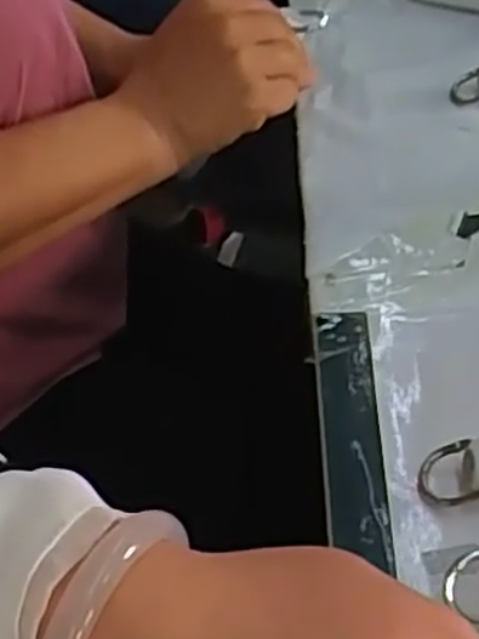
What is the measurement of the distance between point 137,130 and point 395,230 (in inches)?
6.19

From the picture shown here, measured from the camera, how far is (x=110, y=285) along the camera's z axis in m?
0.612

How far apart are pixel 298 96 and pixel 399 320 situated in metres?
0.204

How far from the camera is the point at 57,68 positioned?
1.731 ft

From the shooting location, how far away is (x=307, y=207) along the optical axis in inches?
20.45

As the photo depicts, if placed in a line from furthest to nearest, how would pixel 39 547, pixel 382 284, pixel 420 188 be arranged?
pixel 420 188, pixel 382 284, pixel 39 547

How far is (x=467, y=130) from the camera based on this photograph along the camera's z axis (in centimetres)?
57.2

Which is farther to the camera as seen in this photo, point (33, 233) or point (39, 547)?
point (33, 233)

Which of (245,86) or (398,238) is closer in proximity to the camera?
(398,238)

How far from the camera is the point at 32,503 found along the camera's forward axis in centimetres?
25.1

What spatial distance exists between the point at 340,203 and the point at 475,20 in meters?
0.240

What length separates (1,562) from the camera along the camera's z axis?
9.28 inches

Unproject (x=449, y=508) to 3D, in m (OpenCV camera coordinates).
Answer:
(0.083, 0.074, 0.352)

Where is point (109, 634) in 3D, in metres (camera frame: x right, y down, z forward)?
(-0.033, 0.081, 0.227)

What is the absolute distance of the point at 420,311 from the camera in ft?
1.469

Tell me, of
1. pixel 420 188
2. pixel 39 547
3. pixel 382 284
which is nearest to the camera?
pixel 39 547

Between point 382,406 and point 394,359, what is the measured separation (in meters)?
0.035

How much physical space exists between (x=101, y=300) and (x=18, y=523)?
37.3 centimetres

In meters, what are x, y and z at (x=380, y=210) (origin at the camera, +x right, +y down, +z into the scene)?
(0.076, -0.057, 0.505)

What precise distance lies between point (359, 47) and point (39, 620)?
0.497 meters

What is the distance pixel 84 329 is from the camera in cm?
60.2

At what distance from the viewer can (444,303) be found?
44.9 cm
